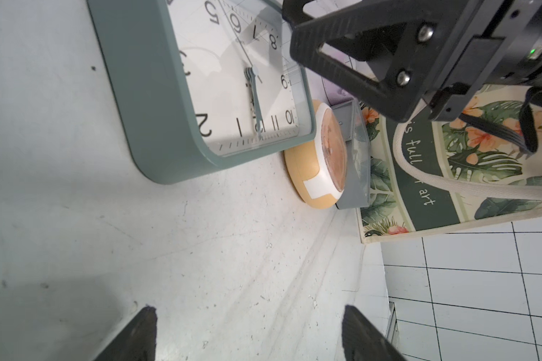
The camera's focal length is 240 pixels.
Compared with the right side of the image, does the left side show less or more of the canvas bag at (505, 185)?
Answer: less
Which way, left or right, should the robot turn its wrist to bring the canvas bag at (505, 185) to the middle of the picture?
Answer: right
